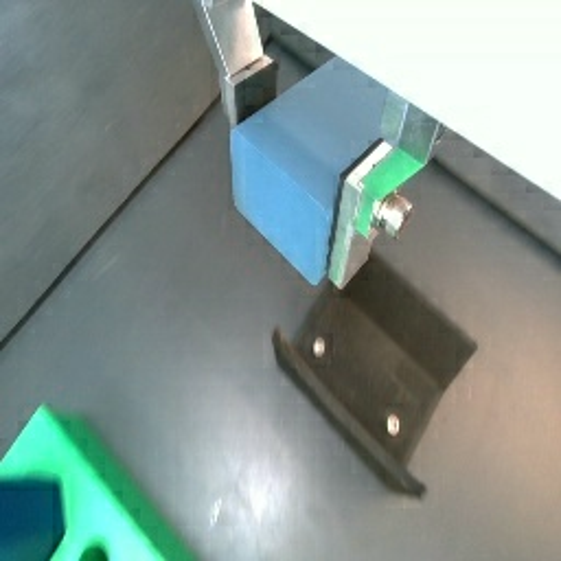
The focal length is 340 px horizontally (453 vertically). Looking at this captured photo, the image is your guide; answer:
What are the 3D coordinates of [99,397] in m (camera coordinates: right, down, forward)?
(-0.157, 0.078, 0.308)

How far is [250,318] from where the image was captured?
0.32 meters

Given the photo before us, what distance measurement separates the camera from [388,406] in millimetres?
283

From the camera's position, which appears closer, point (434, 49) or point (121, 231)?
point (434, 49)

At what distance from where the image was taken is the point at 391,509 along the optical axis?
0.27 metres

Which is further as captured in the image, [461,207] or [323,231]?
[461,207]

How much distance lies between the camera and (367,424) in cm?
28.0

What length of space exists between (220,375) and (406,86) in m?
0.26

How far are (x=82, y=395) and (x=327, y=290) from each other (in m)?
0.23

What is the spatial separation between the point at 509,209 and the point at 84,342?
417 millimetres

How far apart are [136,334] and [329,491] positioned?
0.20m

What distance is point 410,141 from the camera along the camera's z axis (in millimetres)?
101

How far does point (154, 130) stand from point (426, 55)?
13.60 inches

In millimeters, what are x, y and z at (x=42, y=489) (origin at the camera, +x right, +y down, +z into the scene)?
(-153, 103, 226)

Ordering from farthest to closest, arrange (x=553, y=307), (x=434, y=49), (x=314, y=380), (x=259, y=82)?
1. (x=553, y=307)
2. (x=314, y=380)
3. (x=259, y=82)
4. (x=434, y=49)

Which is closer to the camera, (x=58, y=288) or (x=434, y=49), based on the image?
(x=434, y=49)

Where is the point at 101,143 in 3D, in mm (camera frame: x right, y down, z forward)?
(-172, -104, 340)

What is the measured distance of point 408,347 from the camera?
0.956 ft

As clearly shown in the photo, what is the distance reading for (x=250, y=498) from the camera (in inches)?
10.89

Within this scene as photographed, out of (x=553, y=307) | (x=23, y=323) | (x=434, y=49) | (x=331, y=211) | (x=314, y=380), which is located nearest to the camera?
(x=434, y=49)

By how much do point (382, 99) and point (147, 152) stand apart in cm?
28.3

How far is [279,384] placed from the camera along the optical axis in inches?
11.88

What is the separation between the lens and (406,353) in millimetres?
294
